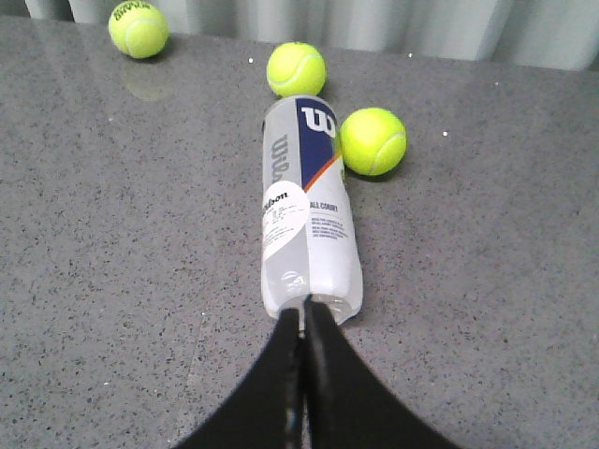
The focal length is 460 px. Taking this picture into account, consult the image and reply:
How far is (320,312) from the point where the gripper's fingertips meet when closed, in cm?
1.0

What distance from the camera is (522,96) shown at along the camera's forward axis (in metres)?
0.575

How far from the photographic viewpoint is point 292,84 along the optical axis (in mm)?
502

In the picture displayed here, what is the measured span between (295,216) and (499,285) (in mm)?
188

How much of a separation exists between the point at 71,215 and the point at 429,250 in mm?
319

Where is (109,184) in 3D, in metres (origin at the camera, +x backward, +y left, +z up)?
(-0.439, 0.177, 0.027)

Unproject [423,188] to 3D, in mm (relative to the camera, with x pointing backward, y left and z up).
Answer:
(-460, -126, 25)

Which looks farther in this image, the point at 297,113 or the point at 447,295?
the point at 297,113

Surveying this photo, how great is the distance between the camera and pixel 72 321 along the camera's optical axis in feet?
1.142

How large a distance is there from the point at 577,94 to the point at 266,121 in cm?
41.5

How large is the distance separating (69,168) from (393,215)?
315 millimetres

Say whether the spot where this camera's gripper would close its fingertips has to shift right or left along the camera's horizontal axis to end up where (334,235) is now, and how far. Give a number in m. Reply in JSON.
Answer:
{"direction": "right", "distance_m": 0.024}

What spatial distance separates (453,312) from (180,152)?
30.1cm

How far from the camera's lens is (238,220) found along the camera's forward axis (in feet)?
1.377

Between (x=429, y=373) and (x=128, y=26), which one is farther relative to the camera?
(x=128, y=26)

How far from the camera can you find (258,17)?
2.030 ft

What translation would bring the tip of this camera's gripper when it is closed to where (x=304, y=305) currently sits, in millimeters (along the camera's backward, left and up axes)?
(-198, -3, -31)

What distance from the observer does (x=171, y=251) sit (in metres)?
0.393

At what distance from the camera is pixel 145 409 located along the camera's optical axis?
1.021 feet

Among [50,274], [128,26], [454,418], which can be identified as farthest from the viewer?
[128,26]

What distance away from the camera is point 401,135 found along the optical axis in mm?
434

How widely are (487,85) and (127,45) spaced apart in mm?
442

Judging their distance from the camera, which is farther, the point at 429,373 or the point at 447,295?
the point at 447,295

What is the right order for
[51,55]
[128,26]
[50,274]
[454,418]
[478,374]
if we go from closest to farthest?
1. [454,418]
2. [478,374]
3. [50,274]
4. [128,26]
5. [51,55]

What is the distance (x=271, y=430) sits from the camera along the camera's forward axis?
6.6 centimetres

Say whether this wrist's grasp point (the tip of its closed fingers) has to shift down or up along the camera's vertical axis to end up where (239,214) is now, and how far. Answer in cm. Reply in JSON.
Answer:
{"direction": "up", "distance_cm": 3.1}

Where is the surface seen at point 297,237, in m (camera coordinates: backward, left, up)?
(-0.327, 0.000, -0.017)
